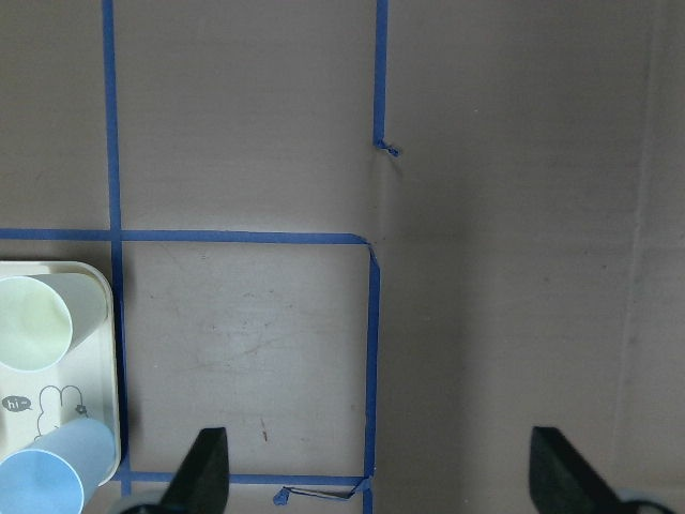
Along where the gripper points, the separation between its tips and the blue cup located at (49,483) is 26.9cm.
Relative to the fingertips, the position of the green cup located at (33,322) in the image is higher.
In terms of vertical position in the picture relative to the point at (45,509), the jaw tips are further up.
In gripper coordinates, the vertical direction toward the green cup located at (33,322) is down.
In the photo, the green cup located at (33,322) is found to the left of the gripper.
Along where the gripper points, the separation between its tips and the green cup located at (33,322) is 28.2cm.
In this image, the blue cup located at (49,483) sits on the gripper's left.
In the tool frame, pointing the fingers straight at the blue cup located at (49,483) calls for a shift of 28.3cm to the left and 17.9cm down.
